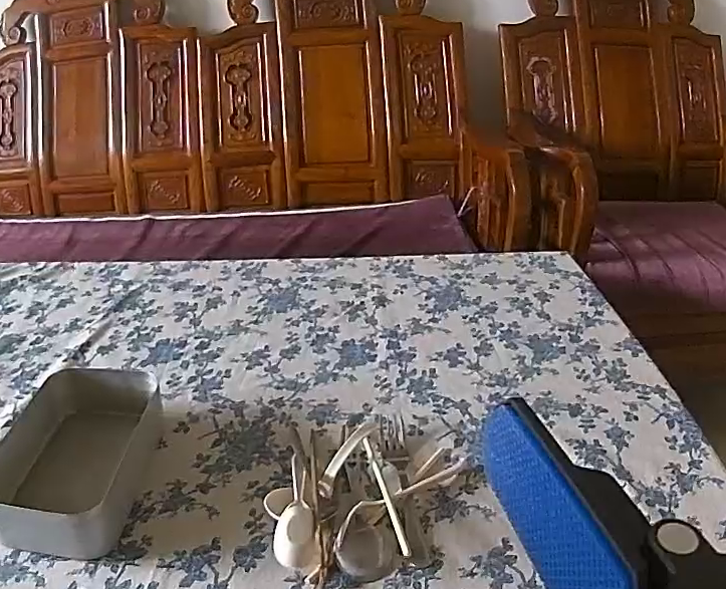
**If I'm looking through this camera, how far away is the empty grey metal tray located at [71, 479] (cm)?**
51.1

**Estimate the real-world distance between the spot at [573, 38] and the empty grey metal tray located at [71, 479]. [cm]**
155.7

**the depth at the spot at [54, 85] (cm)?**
152.2

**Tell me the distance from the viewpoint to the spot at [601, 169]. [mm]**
1567

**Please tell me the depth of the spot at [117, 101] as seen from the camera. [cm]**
153.5

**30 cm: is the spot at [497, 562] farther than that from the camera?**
yes

